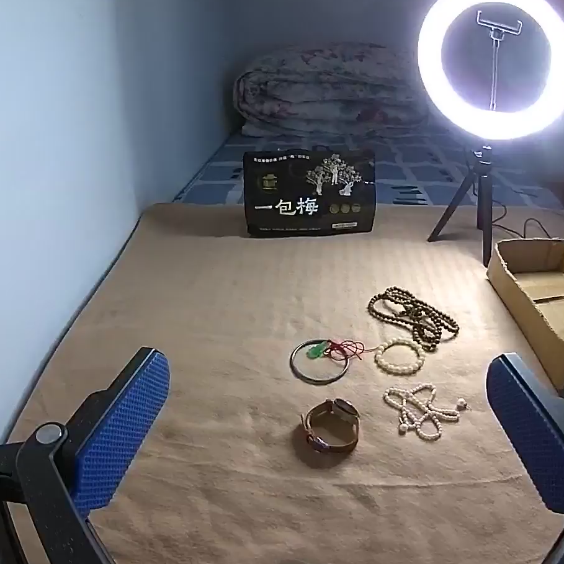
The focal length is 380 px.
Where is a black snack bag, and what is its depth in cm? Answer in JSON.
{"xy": [309, 193], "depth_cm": 67.0}
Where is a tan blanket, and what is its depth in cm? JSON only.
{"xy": [212, 300], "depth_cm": 53.5}
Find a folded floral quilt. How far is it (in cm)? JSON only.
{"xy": [324, 89], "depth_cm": 124.5}
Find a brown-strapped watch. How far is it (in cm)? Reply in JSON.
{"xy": [331, 424], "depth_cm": 36.5}
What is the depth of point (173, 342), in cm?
45.7
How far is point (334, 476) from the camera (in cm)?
31.4
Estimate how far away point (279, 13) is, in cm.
148.0
